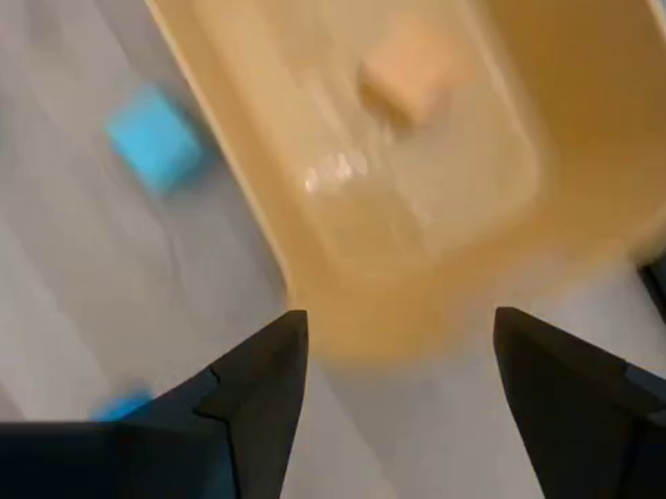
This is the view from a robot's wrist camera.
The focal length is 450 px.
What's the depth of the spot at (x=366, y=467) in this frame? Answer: 22.3 cm
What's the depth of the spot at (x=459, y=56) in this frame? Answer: 20.2 cm
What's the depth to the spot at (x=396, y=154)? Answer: 20.8 cm
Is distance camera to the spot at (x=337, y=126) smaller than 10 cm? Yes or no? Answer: No
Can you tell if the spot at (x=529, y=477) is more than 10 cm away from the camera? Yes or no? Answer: Yes
